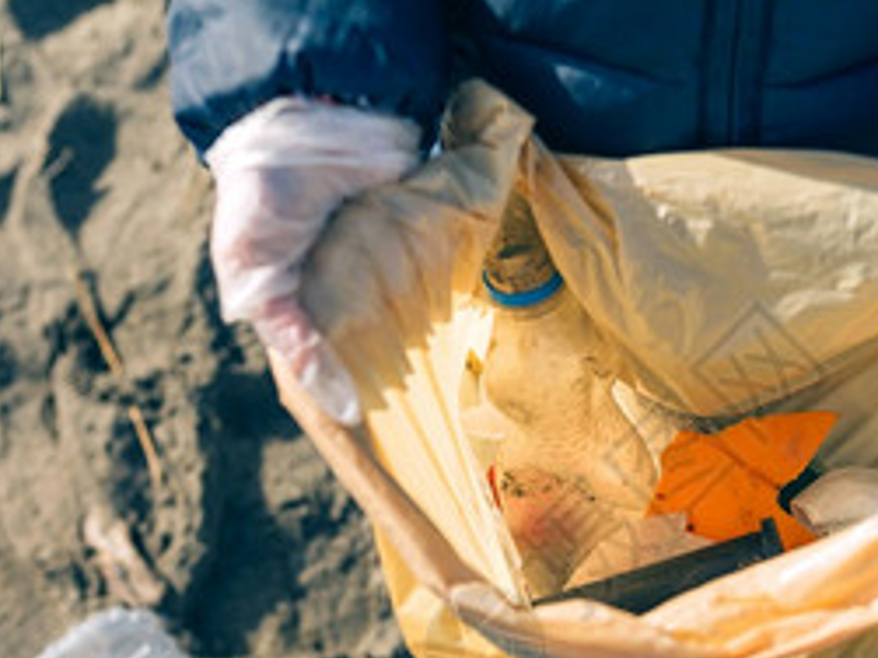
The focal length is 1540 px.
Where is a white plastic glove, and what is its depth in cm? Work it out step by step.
Location: (292, 215)
Edge pixels: (299, 383), (309, 99)
Size in the image = √((309 − 299)² + (383 − 99)²) = 284 px
Actual size ≈ 11.3 cm
Distance = focal length × actual size ÷ size in the image = 1540 × 11.3 ÷ 284 = 61.3 cm
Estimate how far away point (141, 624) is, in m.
0.984
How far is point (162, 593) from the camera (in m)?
0.985
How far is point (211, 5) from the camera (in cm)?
62.5
